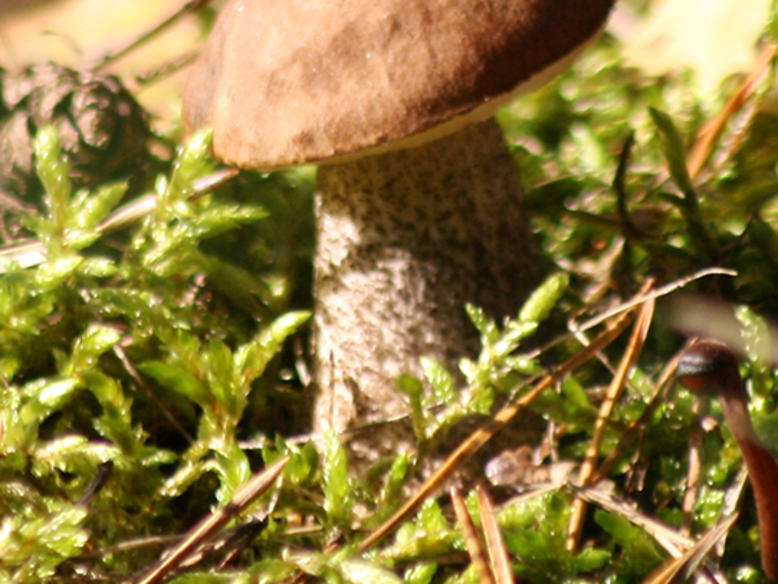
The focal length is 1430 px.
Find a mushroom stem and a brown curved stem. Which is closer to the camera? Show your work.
Mushroom stem: at (412, 269), depth ≈ 14.9 cm
Brown curved stem: at (758, 461), depth ≈ 11.9 cm
Compare the depths: 11.9 < 14.9
Answer: brown curved stem
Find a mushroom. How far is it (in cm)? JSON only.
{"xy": [400, 121], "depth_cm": 12.8}
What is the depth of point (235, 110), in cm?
13.6
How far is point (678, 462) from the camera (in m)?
0.142
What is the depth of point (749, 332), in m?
0.145
